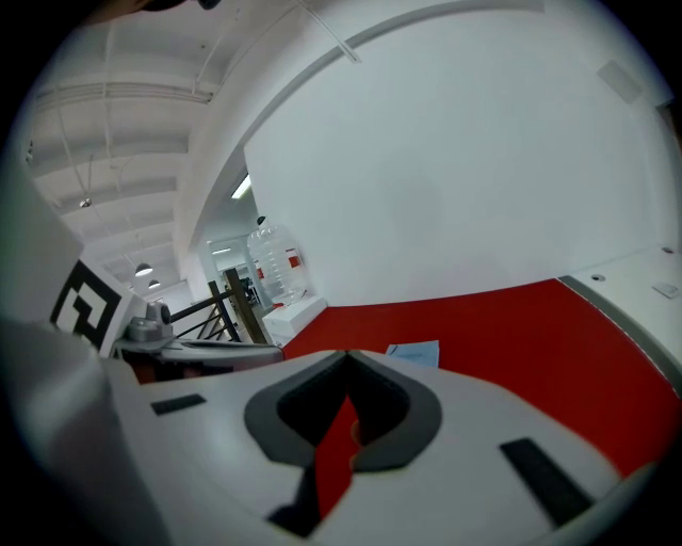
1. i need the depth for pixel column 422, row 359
About 14.0 in.
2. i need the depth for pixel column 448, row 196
About 20.4 in.
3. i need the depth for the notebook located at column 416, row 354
About 15.1 in.
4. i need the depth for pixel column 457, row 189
About 19.3 in.
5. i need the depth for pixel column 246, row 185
About 110.9 in.
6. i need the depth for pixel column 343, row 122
About 23.8 in.
